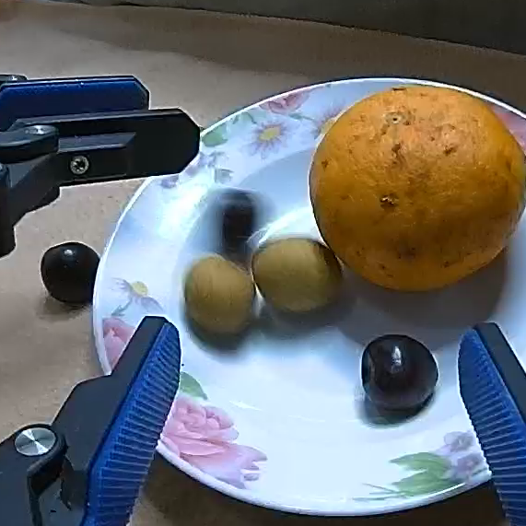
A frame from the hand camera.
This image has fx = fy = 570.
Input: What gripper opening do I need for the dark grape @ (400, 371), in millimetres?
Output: 22 mm.
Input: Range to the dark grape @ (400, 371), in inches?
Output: 6.2 in.
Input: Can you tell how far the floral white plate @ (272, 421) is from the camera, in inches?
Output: 6.3 in.
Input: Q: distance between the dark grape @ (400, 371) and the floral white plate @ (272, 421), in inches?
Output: 1.6 in.
